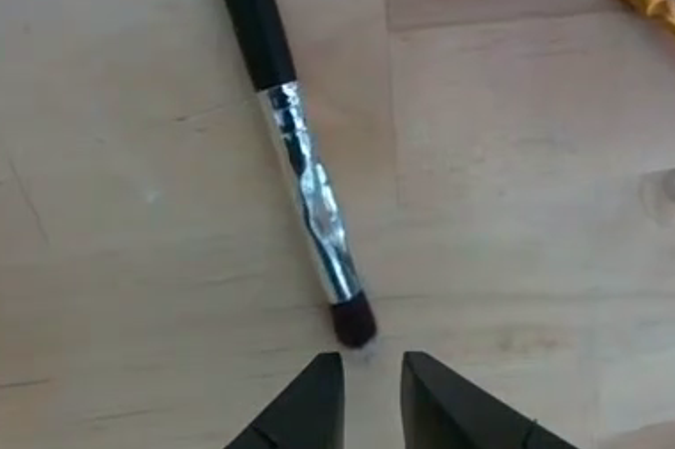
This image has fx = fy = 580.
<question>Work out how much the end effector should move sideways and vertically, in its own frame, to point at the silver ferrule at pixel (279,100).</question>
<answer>Left: 1.7 cm; up: 5.0 cm.</answer>
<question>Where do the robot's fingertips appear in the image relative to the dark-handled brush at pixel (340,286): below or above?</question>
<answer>Below.</answer>
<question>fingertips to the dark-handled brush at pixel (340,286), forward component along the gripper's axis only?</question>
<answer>0.6 cm.</answer>
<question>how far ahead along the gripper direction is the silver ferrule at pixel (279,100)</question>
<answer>0.5 cm.</answer>
